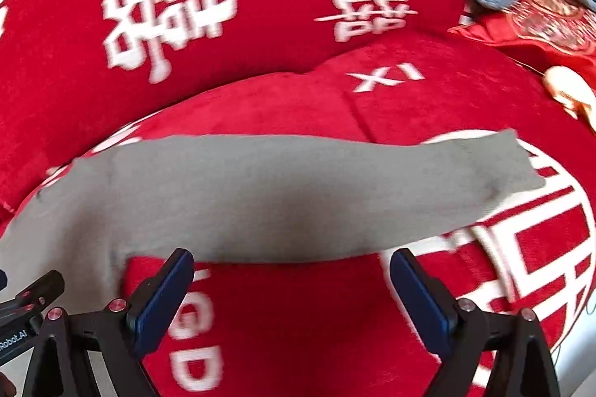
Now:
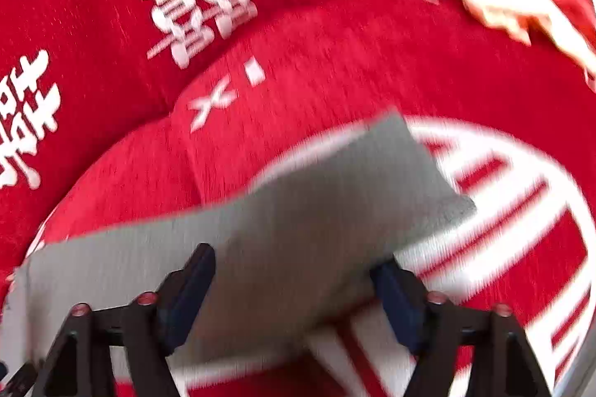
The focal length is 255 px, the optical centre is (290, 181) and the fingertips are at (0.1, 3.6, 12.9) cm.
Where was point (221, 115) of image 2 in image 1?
[386, 90]
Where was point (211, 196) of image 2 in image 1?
[388, 141]
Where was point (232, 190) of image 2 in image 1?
[407, 141]
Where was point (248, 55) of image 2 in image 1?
[401, 55]
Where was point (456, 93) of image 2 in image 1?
[535, 133]
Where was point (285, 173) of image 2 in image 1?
[461, 140]
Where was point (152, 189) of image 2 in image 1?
[330, 120]
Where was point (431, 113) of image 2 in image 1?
[525, 138]
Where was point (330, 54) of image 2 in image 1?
[464, 80]
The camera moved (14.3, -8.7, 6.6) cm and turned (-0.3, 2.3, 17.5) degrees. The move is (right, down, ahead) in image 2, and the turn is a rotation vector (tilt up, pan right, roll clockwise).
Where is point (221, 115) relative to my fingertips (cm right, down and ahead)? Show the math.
Same point in image 1: (386, 90)
Lens distortion: too large to triangulate
Estimated depth ≈ 24.1 cm
Right of the camera ≈ -6.9 cm
Down from the camera ≈ -6.6 cm
Offset = (right, down, depth) - fingertips = (-6.9, -6.6, 24.1) - (0.1, 3.6, 12.9) = (-7.0, -10.2, 11.2) cm
Between the fingers? no
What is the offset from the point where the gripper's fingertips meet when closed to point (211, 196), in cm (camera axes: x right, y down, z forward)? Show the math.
Same point in image 1: (388, 141)
Lens distortion: too large to triangulate
Estimated depth ≈ 19.5 cm
Right of the camera ≈ -6.3 cm
Down from the camera ≈ 1.2 cm
Offset = (right, down, depth) - fingertips = (-6.3, 1.2, 19.5) - (0.1, 3.6, 12.9) = (-6.4, -2.4, 6.6) cm
Between the fingers? no
